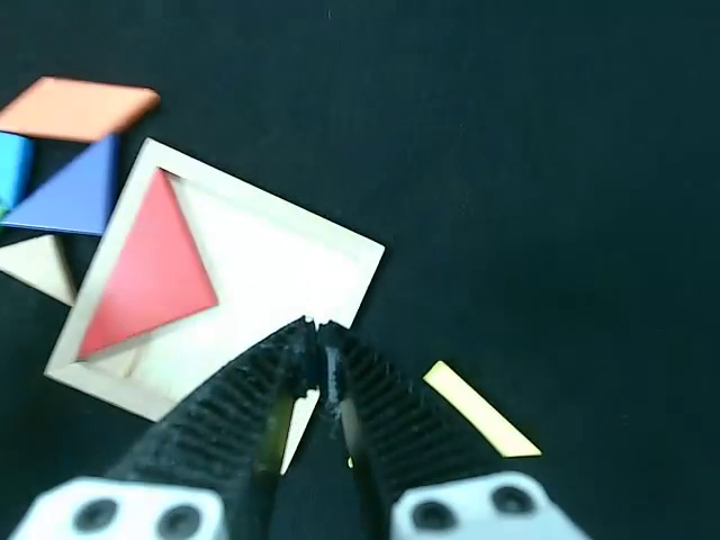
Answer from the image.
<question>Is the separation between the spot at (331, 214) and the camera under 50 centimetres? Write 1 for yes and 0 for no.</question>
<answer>1</answer>
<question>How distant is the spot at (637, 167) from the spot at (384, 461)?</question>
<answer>23.6 centimetres</answer>
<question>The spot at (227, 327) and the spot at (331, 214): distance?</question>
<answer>7.5 centimetres</answer>
